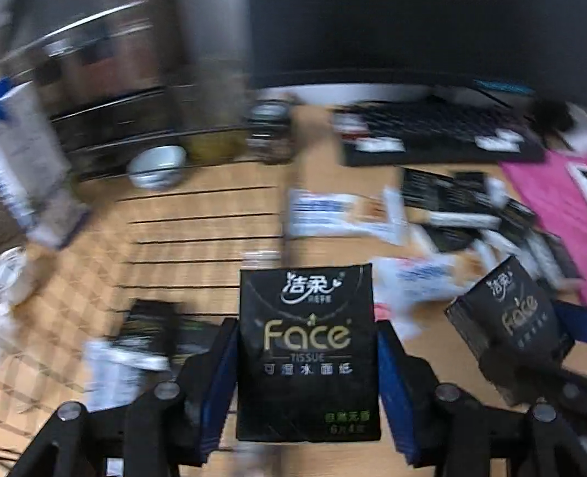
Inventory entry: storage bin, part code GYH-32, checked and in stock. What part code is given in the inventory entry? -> The part code is GYH-32.
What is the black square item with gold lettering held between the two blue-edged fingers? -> It is a packet of Face tissues.
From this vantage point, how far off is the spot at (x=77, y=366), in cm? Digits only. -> 25.5
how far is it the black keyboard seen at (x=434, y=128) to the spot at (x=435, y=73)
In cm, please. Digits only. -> 12.4
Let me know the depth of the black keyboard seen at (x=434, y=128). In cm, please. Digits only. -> 40.8
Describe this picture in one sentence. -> A robotic gripper holds a small black tissue packet above a cluttered wooden desk with a wire basket, scattered packets, a keyboard and a monitor.
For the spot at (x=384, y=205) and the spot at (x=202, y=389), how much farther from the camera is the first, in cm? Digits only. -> 24.2
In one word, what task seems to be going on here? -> Sorting
